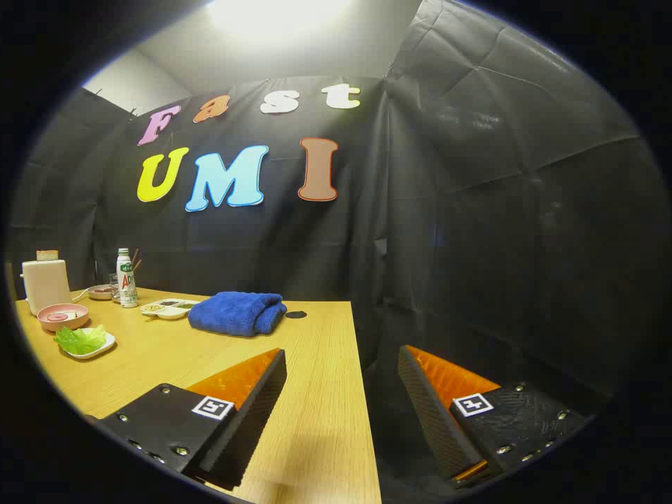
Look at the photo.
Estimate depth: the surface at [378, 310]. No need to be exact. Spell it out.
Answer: sixty-nine centimetres
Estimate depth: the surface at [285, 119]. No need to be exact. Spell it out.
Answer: sixty-three centimetres
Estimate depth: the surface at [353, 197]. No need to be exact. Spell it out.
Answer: sixty-seven centimetres
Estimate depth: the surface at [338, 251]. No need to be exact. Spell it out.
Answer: sixty-seven centimetres
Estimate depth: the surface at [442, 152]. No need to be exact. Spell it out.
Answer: fifty-five centimetres
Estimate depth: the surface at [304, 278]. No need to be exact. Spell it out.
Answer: sixty-seven centimetres
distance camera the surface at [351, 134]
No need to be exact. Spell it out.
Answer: sixty-three centimetres
